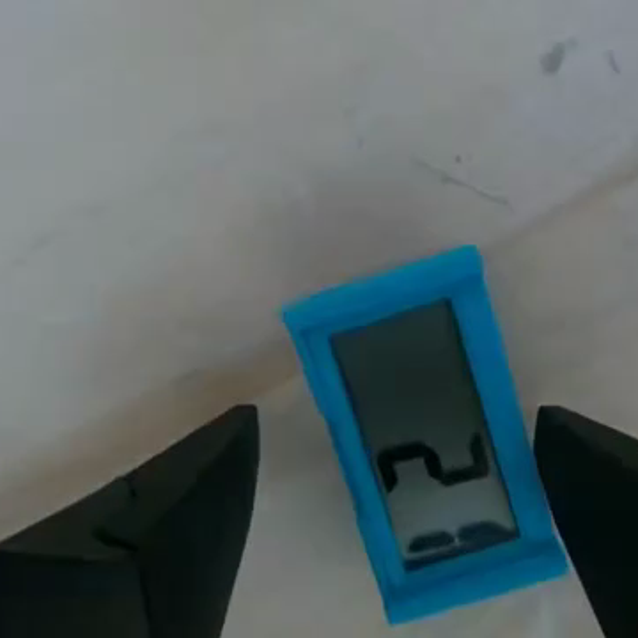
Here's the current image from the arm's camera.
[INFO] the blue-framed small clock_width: 0.033 m
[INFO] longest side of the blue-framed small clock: 0.061 m
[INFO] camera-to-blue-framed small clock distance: 0.099 m
